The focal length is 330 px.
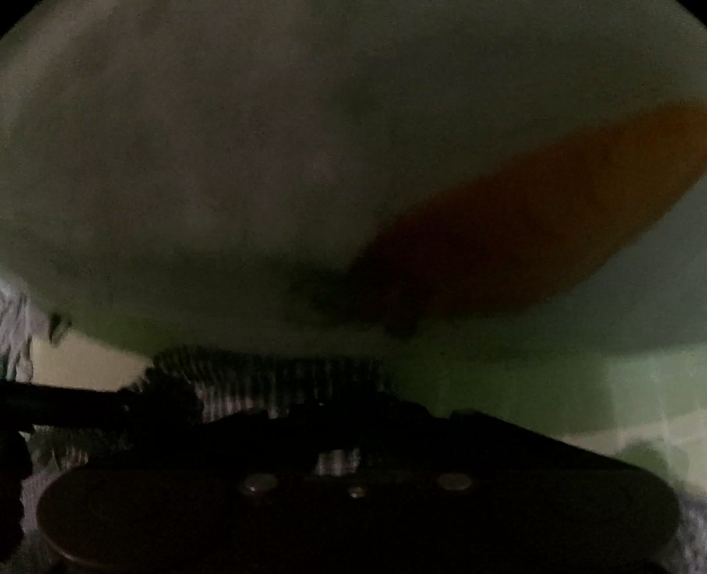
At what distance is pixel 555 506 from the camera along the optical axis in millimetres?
43

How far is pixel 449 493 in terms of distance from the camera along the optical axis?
0.172 feet

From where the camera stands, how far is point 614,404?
16.2cm

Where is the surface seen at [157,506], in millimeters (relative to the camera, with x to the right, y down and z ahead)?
(-36, 36, 43)

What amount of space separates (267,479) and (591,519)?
0.06m

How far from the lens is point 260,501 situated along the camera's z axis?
1.97 inches

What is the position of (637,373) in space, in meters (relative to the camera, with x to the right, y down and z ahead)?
(0.197, 0.048, 0.166)

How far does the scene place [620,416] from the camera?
0.16m

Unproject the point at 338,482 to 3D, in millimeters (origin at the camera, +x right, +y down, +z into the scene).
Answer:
(-4, 34, 57)

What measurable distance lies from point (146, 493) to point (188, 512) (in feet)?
0.04

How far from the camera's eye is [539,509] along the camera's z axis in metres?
0.04

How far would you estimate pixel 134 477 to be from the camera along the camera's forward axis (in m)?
0.05

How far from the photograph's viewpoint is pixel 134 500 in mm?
43

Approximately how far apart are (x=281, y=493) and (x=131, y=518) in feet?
0.10

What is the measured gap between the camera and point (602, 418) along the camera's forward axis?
0.16 m
